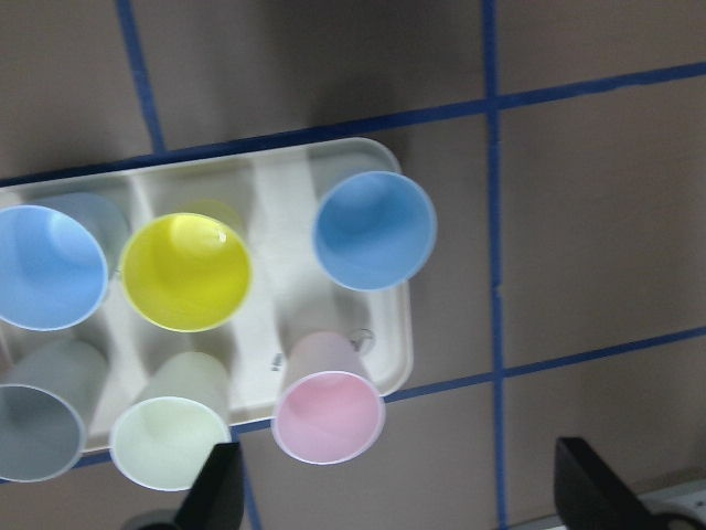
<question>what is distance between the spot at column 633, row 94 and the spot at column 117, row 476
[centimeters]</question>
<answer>Approximately 51.8 cm</answer>
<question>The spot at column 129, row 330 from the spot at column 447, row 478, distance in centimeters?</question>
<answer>Approximately 32.1 cm</answer>
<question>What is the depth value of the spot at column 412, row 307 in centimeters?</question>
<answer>Approximately 42.4 cm</answer>
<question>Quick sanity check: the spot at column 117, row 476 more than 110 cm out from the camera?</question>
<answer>Nope</answer>
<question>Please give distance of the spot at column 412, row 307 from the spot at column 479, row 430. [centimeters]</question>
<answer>Approximately 14.8 cm</answer>
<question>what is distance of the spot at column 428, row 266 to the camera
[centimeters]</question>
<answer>Approximately 41.4 cm</answer>
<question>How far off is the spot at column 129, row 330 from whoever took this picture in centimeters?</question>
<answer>Approximately 38.7 cm</answer>
